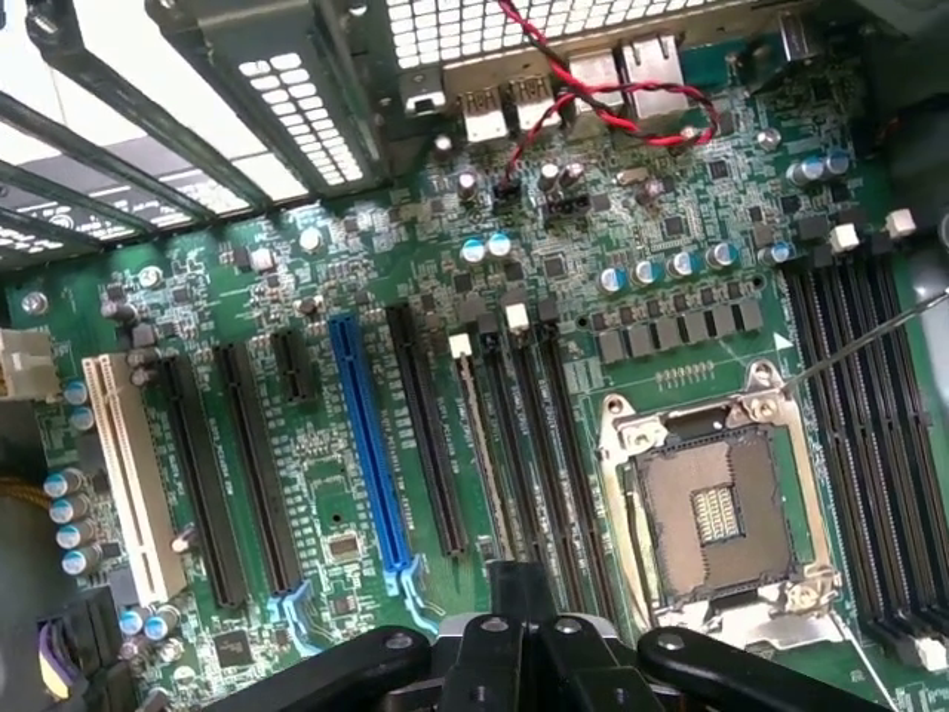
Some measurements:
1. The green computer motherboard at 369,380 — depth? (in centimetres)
20.5
